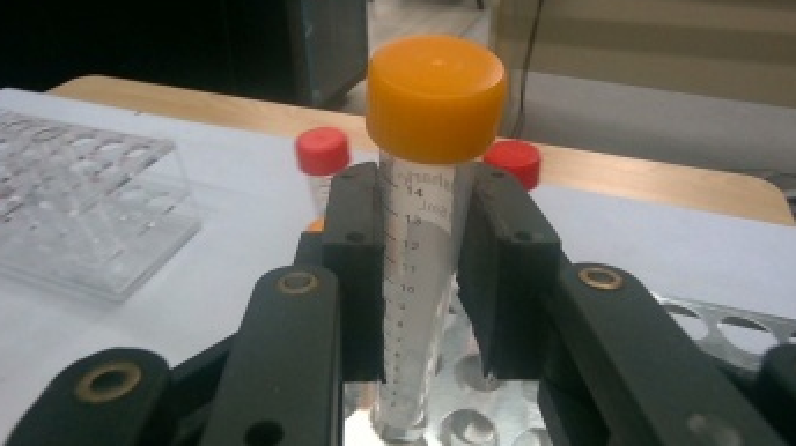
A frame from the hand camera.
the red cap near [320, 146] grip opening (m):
0.02
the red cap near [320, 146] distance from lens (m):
0.19
